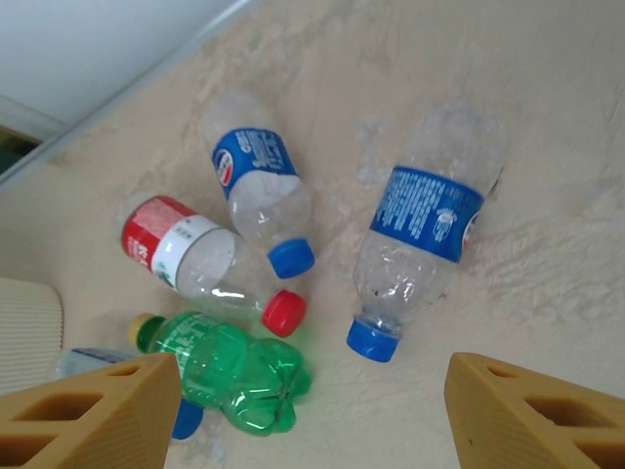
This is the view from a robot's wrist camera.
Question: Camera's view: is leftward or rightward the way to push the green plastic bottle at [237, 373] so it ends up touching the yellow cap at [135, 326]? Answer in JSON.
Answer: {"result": "leftward"}

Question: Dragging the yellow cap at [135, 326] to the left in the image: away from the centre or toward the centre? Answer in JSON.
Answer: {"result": "away from the centre"}

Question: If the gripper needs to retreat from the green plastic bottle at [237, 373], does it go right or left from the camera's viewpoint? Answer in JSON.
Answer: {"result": "right"}

